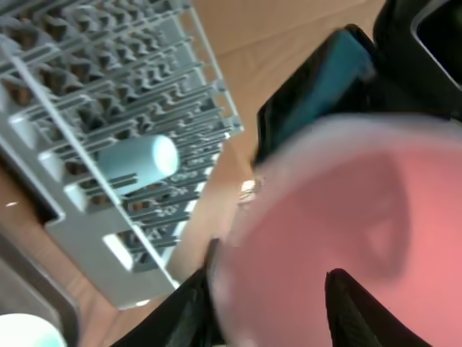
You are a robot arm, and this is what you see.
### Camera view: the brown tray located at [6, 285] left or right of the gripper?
left

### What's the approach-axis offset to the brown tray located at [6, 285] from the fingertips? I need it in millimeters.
146

